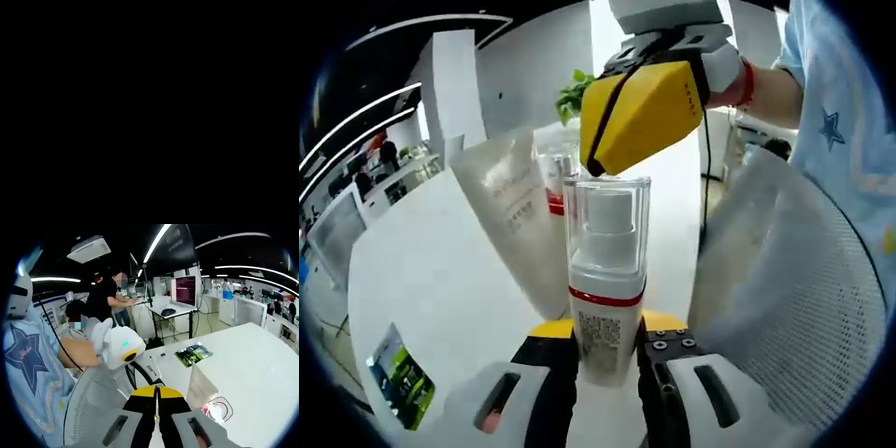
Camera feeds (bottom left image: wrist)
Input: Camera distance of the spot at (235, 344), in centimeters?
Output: About 43.0 cm.
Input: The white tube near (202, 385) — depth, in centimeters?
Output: About 12.1 cm.
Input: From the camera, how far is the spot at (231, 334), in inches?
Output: About 20.9 in.
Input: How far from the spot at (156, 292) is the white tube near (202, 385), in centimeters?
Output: About 449.0 cm.
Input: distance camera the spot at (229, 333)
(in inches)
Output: About 21.6 in.
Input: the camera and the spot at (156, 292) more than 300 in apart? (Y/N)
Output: N.
